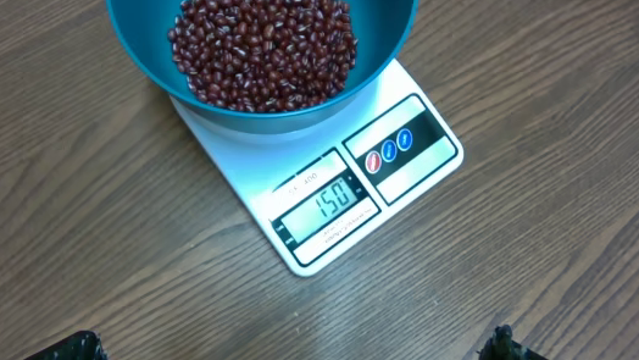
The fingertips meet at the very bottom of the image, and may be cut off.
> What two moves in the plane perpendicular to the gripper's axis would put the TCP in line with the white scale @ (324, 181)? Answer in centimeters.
1.8 cm to the right; 2.7 cm down.
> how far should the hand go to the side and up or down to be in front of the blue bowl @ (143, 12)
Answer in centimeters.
9.2 cm to the left; 7.8 cm up.
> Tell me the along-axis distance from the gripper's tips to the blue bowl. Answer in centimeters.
19.2 cm.
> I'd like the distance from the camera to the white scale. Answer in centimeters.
27.3 cm.
